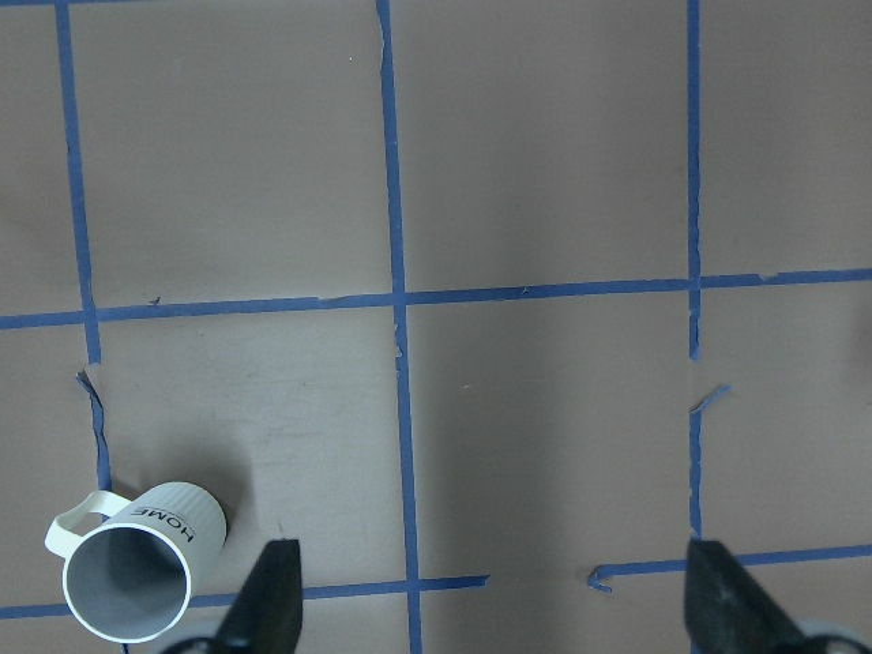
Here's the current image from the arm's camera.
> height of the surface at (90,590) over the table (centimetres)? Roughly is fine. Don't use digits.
Eight centimetres.
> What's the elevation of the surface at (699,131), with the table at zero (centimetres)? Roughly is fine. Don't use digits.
Zero centimetres.
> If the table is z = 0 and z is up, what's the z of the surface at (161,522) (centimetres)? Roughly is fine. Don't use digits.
Eight centimetres.
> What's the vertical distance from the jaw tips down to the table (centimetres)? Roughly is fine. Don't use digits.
Thirty-five centimetres.
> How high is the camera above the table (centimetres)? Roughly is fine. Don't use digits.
Fifty centimetres.
